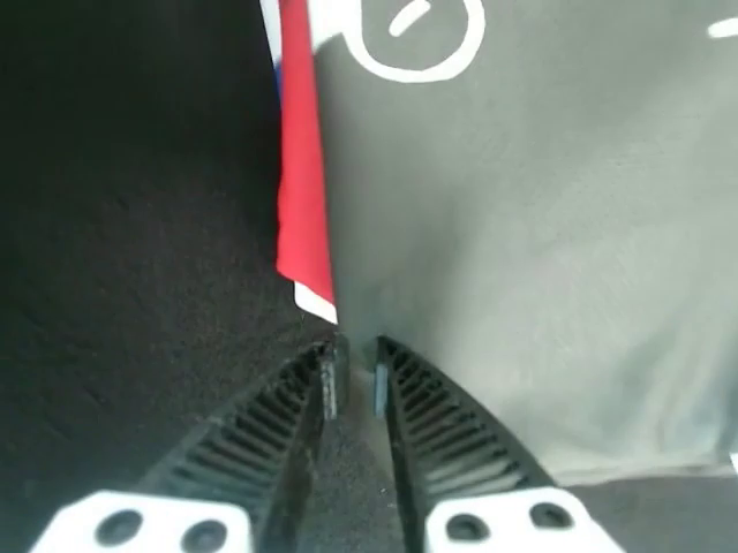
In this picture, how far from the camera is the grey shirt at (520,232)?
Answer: ~7.1 in
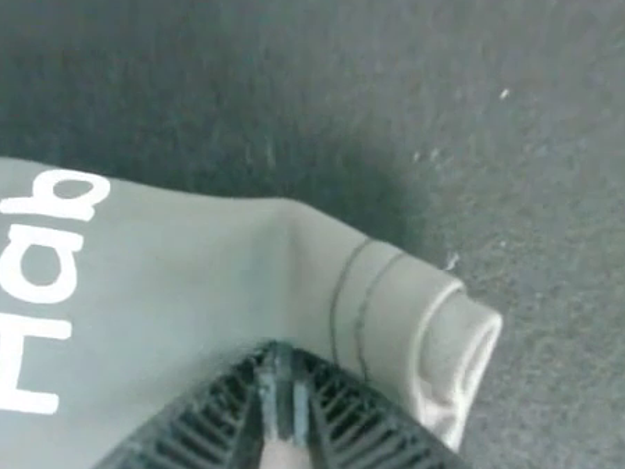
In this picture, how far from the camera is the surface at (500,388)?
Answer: ~5.7 in
